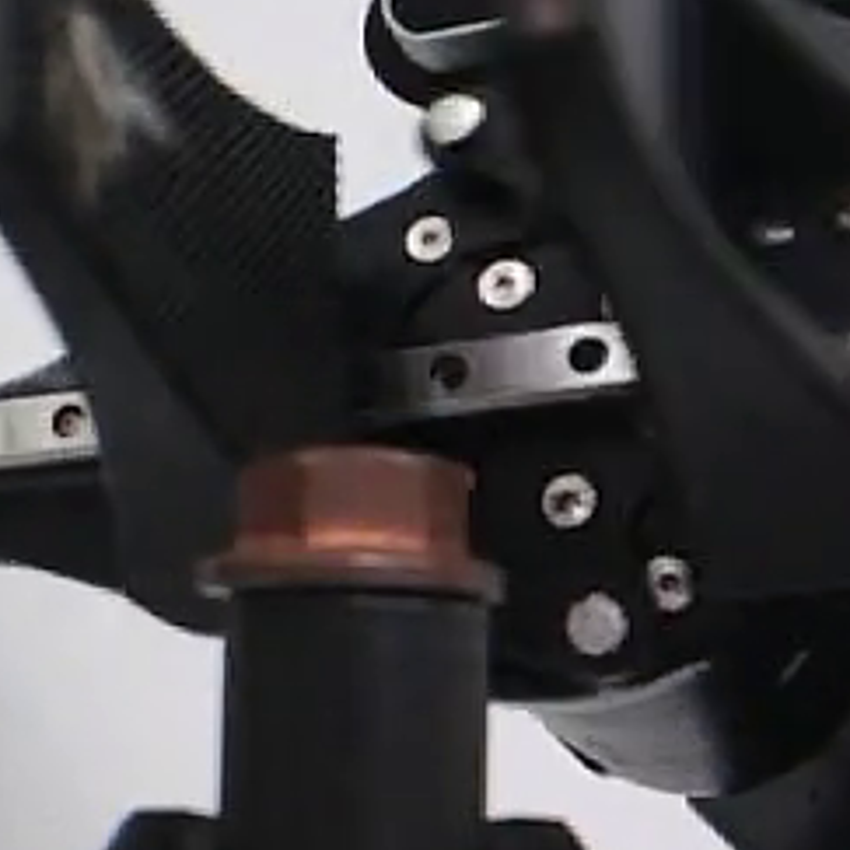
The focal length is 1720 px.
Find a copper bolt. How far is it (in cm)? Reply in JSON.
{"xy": [351, 522], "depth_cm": 10.9}
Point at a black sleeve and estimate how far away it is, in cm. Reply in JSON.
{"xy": [344, 834], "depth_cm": 10.4}
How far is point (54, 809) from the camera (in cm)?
84.6
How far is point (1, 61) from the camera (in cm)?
11.9
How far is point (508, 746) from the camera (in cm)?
72.9
